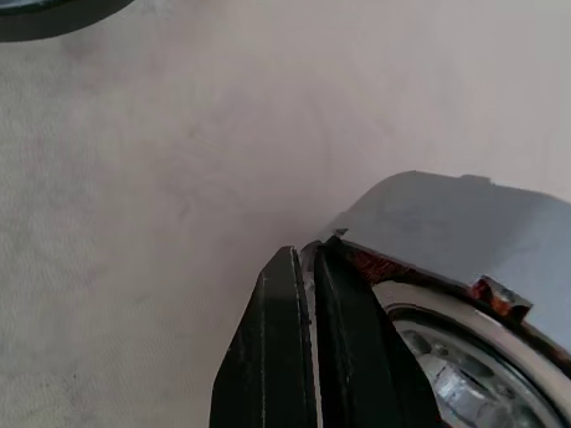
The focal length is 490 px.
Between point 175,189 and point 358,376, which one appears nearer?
point 358,376

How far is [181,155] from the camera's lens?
0.419ft

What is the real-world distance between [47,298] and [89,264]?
0.039ft

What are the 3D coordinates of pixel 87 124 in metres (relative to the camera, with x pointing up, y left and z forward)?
(0.022, 0.048, 0.115)

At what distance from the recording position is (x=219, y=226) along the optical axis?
0.437 feet

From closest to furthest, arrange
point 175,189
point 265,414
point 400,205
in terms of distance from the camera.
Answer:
1. point 265,414
2. point 400,205
3. point 175,189

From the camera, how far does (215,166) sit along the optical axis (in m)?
0.133

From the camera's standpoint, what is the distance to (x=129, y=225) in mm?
120

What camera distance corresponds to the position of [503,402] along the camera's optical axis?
0.286ft

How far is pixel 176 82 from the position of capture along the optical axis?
12.8 cm

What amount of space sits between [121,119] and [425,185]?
2.94 inches

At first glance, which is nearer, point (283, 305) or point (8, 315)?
point (283, 305)

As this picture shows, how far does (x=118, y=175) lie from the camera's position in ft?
0.388

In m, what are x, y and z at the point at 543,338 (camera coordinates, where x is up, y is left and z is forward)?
(-0.017, -0.035, 0.069)

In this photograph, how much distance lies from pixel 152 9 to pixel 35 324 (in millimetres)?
86

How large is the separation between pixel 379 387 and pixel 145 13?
0.109 m

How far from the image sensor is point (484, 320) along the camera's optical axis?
0.245 ft

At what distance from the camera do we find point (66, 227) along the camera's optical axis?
112 mm

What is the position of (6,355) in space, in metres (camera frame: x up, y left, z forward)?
(-0.032, 0.063, 0.106)

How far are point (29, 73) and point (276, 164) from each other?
0.070 metres

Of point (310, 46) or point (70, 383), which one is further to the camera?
point (310, 46)

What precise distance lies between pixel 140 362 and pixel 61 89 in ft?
0.228

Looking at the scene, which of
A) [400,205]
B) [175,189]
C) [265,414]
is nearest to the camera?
[265,414]
